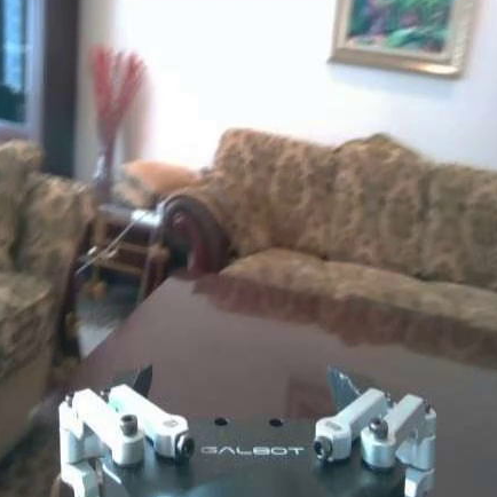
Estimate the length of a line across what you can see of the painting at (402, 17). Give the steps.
True span ≈ 81.9 cm
Edges: (337, 10), (471, 26)
Span in pixels = √((471 − 337)² + (26 − 10)²) = 135 px
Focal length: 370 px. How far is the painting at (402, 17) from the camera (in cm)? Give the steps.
Depth = focal length × true span ÷ span in pixels = 370 × 81.9 ÷ 135 = 224.5 cm
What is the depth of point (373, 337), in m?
1.094
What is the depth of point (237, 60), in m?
2.585
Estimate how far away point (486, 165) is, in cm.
235.7
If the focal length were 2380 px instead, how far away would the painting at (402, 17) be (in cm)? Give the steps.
Depth = focal length × true span ÷ span in pixels = 2380 × 81.9 ÷ 135 = 1443.9 cm
